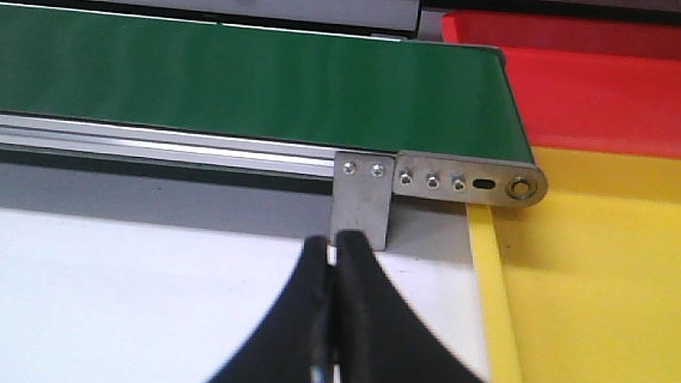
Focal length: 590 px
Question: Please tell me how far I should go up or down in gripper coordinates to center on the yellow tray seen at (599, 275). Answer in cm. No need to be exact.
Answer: 13 centimetres down.

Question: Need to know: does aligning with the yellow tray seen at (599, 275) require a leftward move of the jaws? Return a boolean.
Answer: False

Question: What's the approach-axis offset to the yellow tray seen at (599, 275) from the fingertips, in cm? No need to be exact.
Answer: 19 centimetres.

